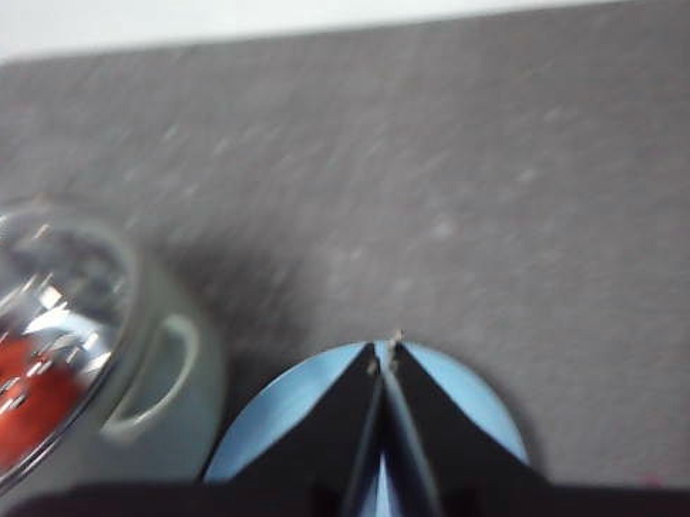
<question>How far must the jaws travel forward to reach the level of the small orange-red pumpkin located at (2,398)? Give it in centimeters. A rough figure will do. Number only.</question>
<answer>20</answer>
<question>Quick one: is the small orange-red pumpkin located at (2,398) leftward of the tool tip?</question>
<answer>Yes.</answer>
